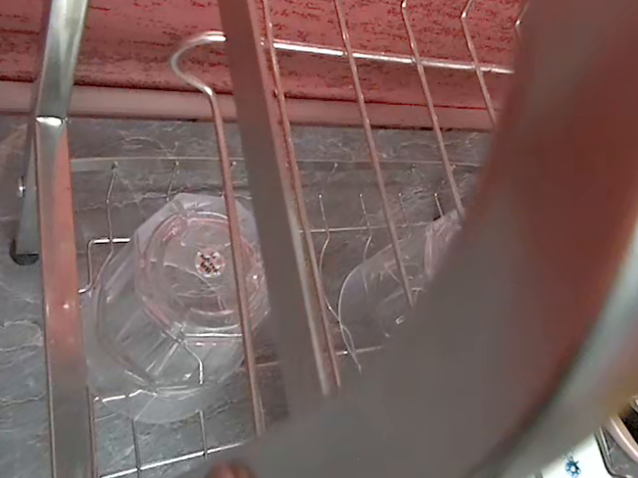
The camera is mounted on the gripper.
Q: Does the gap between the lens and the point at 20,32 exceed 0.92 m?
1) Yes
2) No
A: 2) No
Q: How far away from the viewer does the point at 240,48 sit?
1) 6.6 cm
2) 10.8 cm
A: 2) 10.8 cm
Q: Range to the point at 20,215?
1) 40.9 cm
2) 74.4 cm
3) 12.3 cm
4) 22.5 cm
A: 1) 40.9 cm
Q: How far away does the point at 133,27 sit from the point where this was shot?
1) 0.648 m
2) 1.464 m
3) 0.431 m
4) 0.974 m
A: 3) 0.431 m
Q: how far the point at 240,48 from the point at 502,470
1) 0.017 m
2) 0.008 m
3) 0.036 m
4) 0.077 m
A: 4) 0.077 m
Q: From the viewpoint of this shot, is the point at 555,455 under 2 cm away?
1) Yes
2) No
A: 2) No
